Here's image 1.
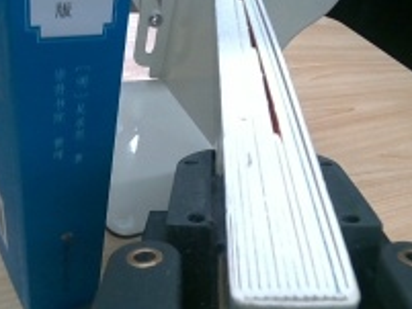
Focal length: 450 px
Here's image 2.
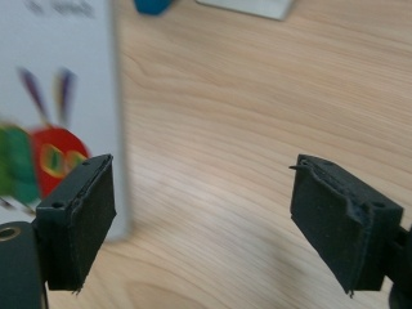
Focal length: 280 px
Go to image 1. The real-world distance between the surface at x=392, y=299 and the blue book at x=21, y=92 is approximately 9 centimetres.
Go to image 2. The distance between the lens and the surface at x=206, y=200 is 15 centimetres.
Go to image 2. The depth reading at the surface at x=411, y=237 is 6 centimetres.
